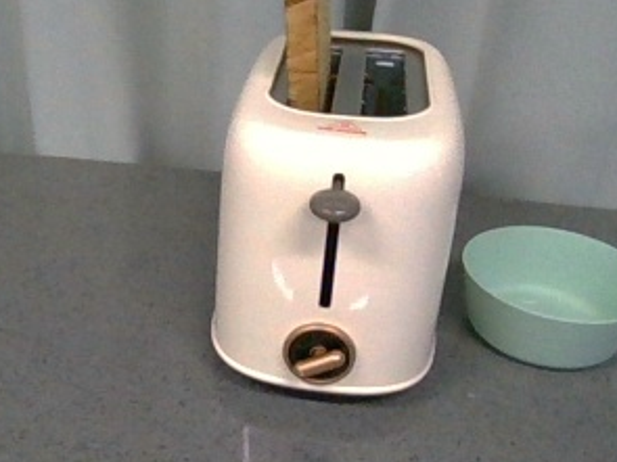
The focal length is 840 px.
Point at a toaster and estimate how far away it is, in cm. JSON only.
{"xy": [339, 197], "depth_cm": 39.2}
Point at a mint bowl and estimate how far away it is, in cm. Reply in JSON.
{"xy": [557, 297], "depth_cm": 59.2}
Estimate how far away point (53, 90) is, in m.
0.755
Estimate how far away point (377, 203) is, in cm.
40.7
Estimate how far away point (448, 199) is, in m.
0.422
